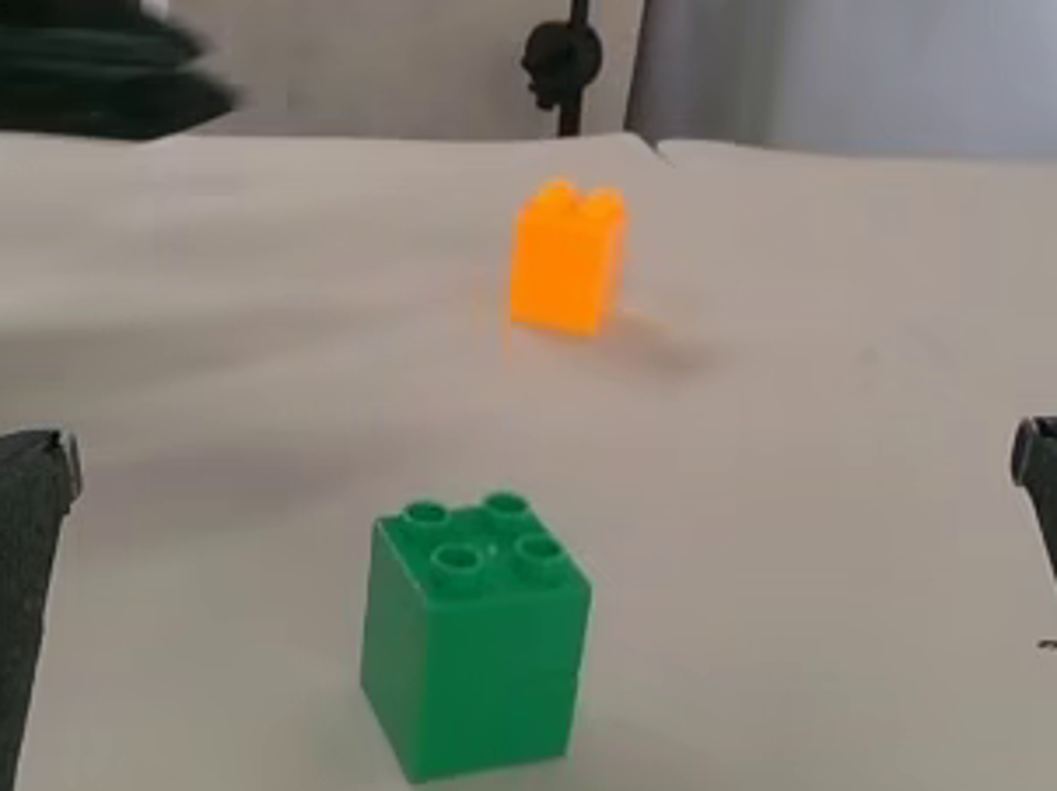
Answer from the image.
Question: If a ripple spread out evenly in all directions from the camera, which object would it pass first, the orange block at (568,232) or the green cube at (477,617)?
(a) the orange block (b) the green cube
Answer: (b)

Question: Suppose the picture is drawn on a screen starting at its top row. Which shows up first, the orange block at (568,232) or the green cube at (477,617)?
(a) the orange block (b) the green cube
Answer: (a)

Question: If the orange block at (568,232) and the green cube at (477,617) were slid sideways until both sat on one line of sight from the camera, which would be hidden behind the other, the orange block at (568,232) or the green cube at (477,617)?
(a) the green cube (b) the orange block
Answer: (b)

